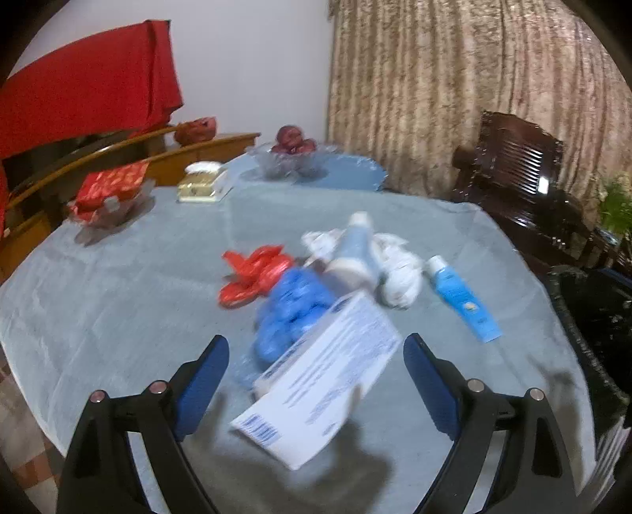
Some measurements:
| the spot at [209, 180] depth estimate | 47.5 cm. |
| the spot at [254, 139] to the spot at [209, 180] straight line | 102.5 cm. |
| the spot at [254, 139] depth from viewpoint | 129.9 cm. |
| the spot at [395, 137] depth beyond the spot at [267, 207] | 143.5 cm. |
